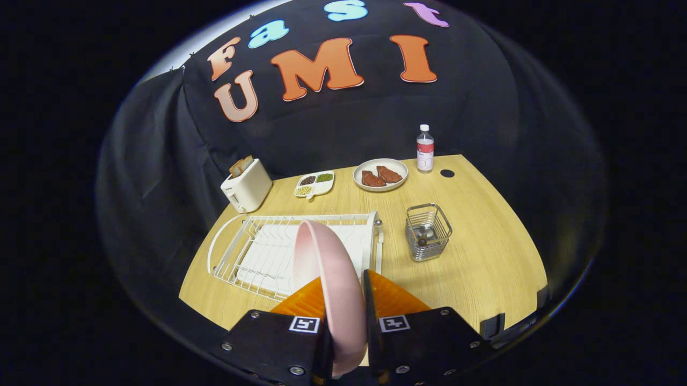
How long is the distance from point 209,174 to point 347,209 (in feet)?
2.962

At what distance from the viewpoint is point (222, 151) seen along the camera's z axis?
0.835m

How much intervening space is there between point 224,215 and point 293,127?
0.551 m

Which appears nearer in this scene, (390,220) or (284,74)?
(390,220)

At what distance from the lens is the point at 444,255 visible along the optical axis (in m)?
0.320

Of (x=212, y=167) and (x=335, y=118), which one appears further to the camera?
(x=212, y=167)

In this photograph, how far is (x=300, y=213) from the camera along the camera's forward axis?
54.4cm

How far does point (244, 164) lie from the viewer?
1.938 feet

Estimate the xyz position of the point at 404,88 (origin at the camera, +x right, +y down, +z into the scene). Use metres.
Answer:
(0.215, -0.483, 0.512)

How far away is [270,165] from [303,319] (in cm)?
94.5

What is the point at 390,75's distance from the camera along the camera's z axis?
0.481 meters

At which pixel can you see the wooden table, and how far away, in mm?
[483,257], 280 mm

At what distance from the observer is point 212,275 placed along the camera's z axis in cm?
39.7

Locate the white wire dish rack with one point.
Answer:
[257, 246]

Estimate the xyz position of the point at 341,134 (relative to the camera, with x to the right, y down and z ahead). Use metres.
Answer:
(-0.030, -0.314, 0.695)

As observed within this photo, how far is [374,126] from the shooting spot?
2.127 ft

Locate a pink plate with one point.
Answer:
(330, 273)

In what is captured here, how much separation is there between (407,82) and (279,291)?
2.832 ft

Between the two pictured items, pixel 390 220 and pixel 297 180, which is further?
pixel 297 180

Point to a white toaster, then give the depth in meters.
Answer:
(247, 186), 0.559 meters

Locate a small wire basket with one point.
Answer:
[428,231]

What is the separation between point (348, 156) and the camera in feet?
2.507

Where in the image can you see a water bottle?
[425,148]
